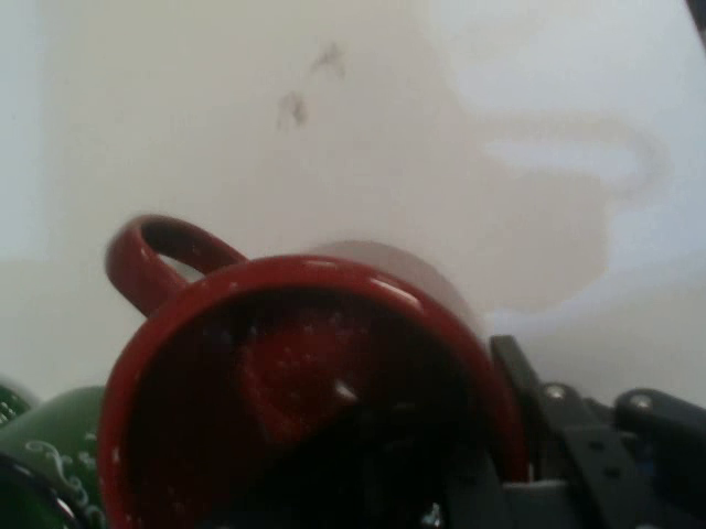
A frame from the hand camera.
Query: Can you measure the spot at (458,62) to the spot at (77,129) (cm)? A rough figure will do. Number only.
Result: 14
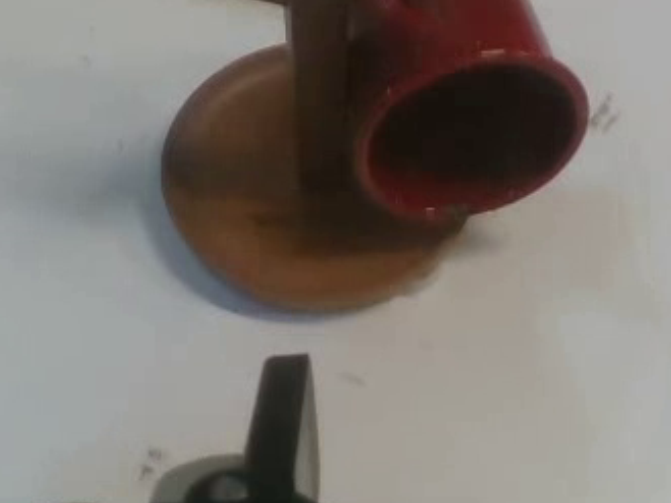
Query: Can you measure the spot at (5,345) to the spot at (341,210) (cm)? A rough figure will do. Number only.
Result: 16
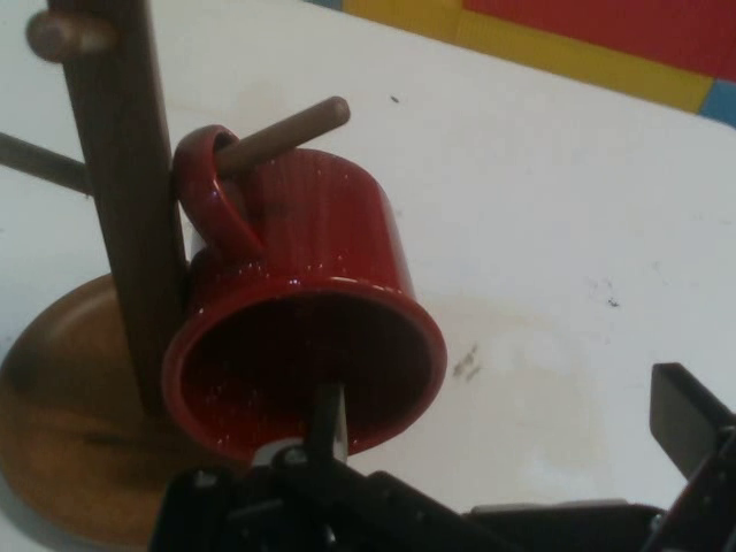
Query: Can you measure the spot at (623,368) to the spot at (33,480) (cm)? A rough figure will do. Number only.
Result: 29
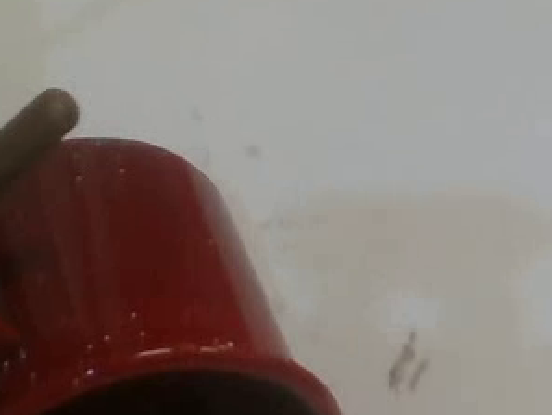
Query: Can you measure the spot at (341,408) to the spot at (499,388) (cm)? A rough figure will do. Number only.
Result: 5
